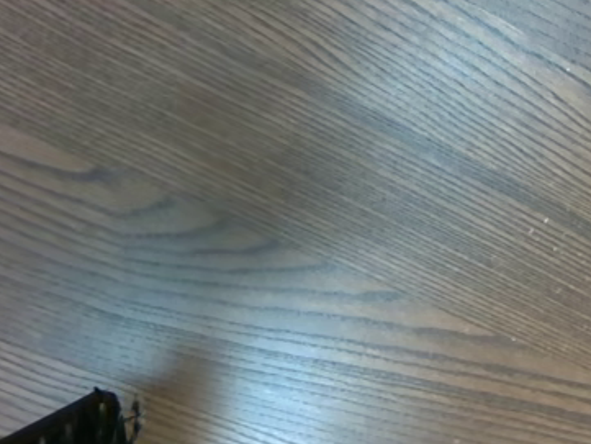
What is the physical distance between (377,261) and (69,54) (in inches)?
7.65

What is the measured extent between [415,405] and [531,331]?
90 mm

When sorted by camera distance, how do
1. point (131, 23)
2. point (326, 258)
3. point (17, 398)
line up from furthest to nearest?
point (17, 398), point (326, 258), point (131, 23)

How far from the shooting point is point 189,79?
291 millimetres

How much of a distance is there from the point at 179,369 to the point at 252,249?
90mm

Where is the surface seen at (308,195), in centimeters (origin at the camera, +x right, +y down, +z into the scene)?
(0.8, -1.5, 30.5)

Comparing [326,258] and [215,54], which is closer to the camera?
[215,54]

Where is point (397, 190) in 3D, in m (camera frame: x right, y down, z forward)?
(0.058, -0.018, 0.301)

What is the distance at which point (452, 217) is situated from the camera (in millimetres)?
303

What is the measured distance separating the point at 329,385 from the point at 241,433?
0.215 feet

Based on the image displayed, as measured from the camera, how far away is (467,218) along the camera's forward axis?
0.994ft

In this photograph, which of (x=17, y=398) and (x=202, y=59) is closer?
(x=202, y=59)

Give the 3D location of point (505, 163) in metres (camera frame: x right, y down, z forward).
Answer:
(0.121, -0.034, 0.293)

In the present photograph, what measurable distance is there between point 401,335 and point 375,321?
0.019 m

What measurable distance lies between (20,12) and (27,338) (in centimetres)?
17.8

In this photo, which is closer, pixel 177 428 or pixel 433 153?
pixel 433 153

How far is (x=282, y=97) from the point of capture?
0.291 meters

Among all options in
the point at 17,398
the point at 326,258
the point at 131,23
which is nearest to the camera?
the point at 131,23

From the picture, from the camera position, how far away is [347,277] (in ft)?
1.039

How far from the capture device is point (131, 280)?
324mm

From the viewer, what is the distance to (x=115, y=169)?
1.006 ft

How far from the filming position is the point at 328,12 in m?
0.278

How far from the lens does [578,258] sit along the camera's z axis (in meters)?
0.306
